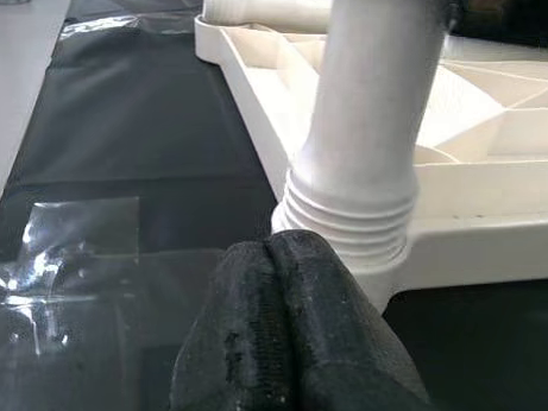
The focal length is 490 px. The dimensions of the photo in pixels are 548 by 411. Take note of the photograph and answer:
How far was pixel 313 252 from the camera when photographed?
0.268 ft

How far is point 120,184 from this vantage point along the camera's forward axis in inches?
11.24

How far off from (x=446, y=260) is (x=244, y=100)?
19.7cm

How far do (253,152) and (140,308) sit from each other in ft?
0.481

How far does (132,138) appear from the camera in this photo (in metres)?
0.328

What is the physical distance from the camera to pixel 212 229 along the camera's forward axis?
0.259 m

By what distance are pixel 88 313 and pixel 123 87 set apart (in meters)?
0.232

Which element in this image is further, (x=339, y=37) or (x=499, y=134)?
(x=499, y=134)

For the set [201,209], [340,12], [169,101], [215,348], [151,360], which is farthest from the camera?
[169,101]

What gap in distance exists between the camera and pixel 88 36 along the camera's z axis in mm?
459

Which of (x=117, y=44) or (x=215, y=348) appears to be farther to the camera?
(x=117, y=44)

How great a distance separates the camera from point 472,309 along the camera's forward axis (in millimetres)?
228

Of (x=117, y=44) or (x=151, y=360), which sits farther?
(x=117, y=44)

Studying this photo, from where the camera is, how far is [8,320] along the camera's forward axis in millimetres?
203

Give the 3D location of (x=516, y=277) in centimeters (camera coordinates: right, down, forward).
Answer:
(11.4, 3.4, 23.5)

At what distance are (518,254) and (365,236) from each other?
9.4cm

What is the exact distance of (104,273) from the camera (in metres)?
0.229

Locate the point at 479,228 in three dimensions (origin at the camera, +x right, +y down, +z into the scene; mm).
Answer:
(84, 10, 204)

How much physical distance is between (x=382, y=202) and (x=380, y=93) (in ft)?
0.128

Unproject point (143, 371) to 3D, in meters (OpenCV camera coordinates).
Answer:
(-0.052, 0.066, 0.188)

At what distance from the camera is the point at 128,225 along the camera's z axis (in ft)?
0.849

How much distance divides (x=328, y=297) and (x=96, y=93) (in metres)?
0.353

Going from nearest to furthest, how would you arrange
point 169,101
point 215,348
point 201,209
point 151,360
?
point 215,348 < point 151,360 < point 201,209 < point 169,101
